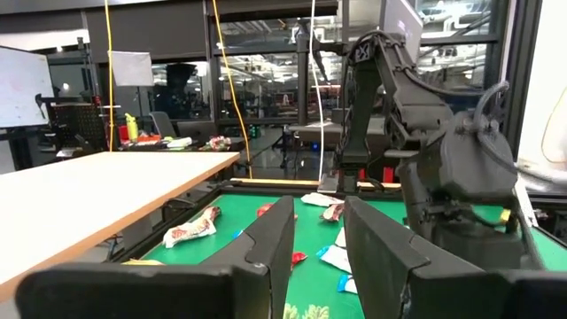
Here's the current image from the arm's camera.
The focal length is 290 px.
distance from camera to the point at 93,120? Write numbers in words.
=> Two hundred eleven centimetres
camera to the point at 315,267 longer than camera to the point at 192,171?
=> No
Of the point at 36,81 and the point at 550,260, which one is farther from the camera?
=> The point at 36,81
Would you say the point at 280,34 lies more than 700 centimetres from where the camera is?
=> No
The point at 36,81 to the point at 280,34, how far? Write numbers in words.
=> Two hundred ninety-three centimetres
